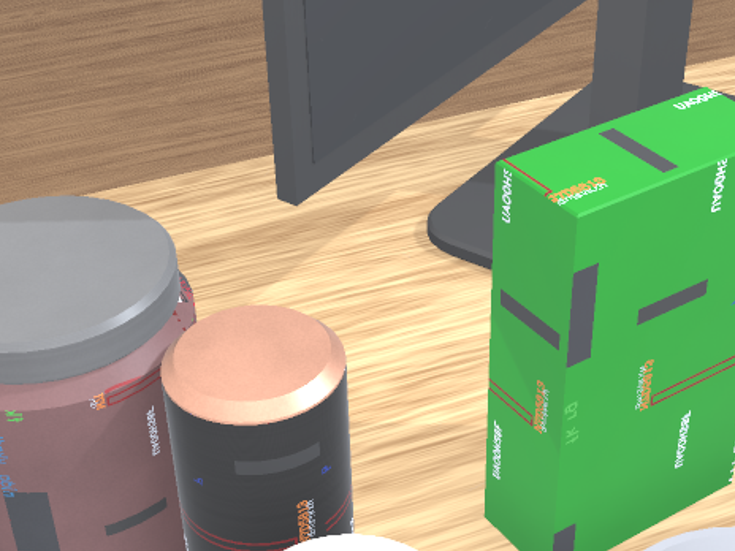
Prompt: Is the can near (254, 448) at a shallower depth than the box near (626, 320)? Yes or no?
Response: Yes

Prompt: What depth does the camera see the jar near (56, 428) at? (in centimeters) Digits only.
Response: 38.7

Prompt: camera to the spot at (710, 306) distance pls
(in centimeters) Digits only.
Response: 45.9

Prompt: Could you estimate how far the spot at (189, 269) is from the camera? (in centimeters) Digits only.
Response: 66.0

